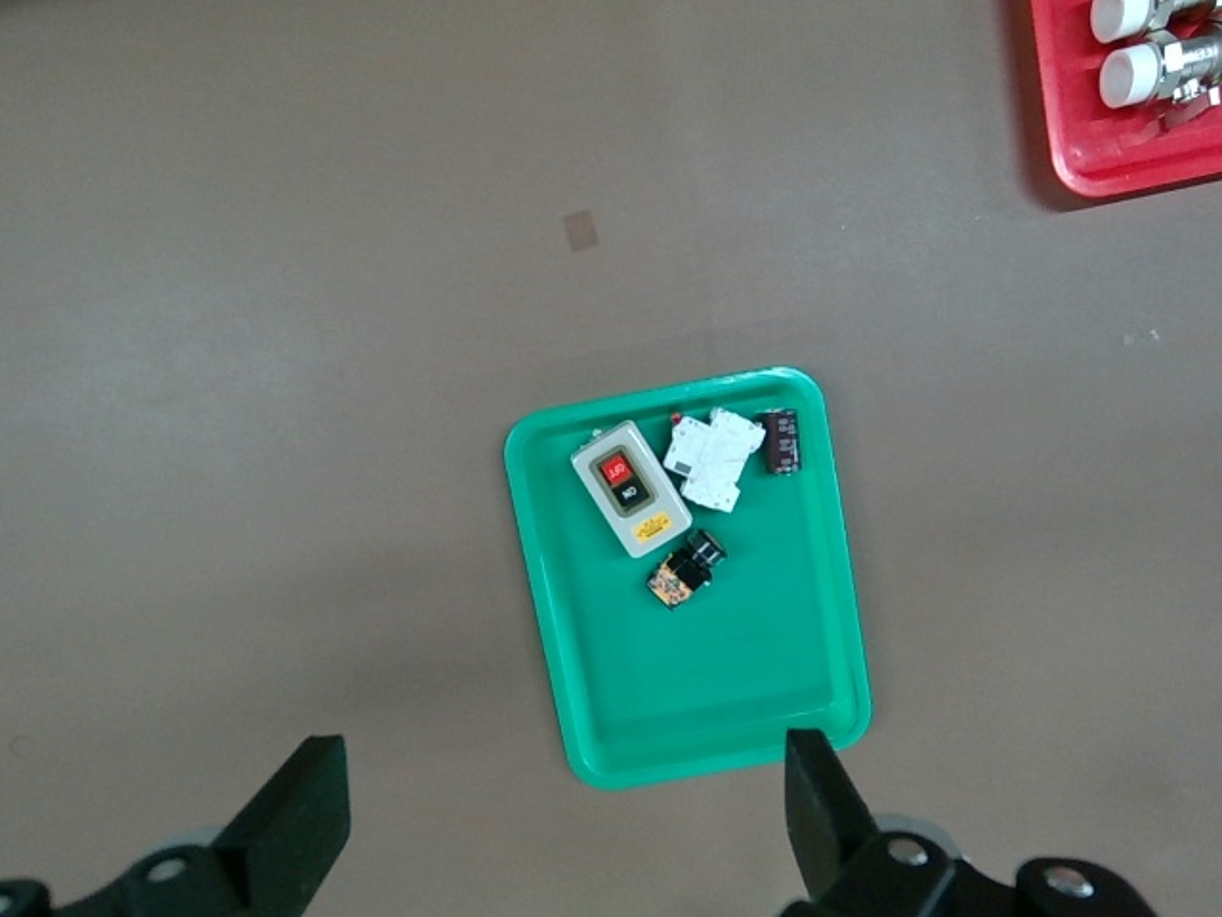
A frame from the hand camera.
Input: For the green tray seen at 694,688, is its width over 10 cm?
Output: yes
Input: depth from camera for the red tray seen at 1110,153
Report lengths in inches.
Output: approx. 23.3 in
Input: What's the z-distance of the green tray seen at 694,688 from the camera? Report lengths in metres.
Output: approx. 0.652 m
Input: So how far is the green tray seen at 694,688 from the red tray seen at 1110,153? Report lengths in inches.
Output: approx. 22.0 in
